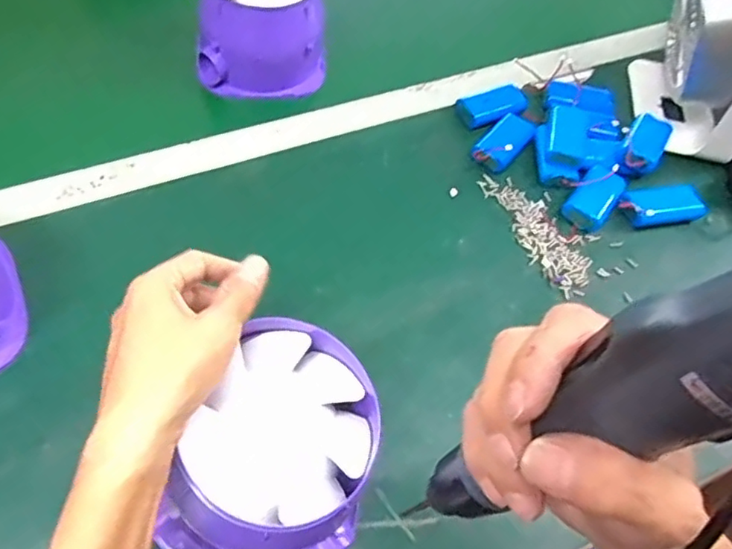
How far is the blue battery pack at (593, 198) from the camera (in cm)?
54.5
